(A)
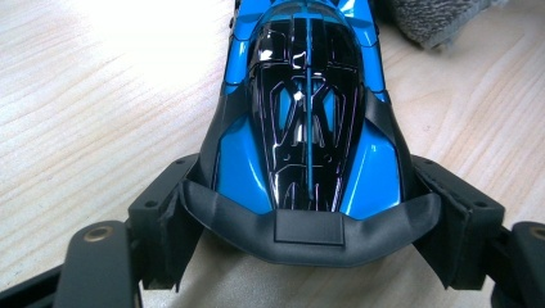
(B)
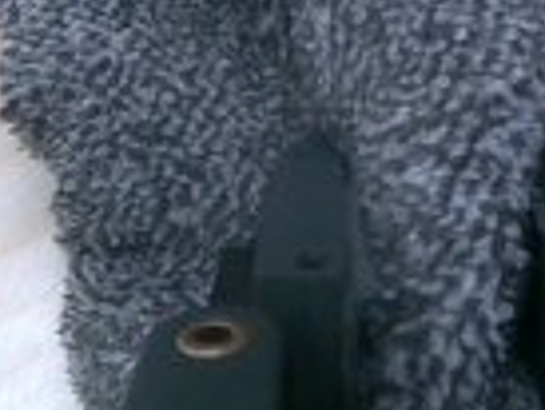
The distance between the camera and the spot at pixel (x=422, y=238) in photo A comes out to 79 mm.
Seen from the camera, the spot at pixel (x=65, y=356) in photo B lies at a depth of 122 mm.
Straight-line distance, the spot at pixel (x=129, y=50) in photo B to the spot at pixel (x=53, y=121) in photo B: 12 mm.
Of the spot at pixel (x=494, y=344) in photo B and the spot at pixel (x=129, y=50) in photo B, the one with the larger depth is the spot at pixel (x=129, y=50) in photo B.
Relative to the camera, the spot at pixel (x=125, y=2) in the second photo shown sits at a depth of 104 mm.
